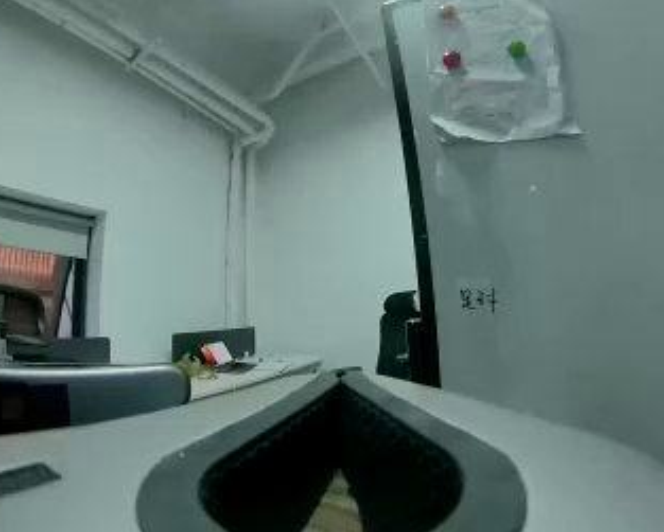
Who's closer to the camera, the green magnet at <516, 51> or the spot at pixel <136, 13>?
The green magnet at <516, 51>.
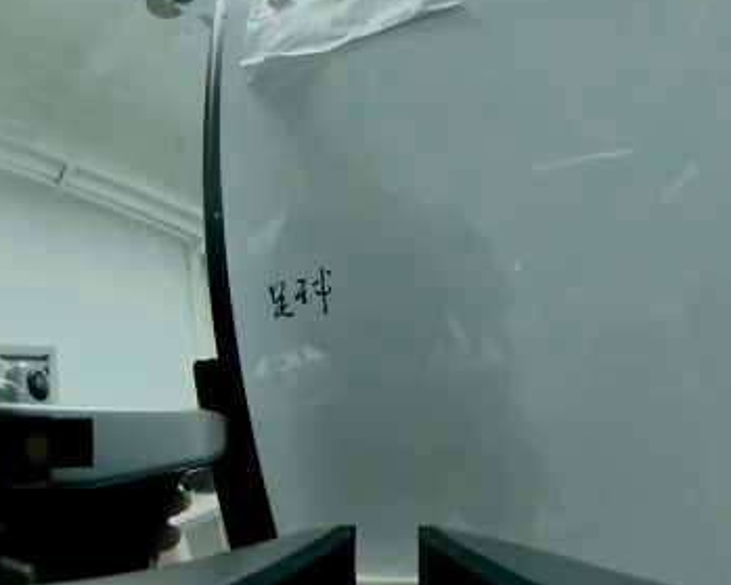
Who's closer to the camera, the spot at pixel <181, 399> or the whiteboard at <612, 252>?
The whiteboard at <612, 252>.
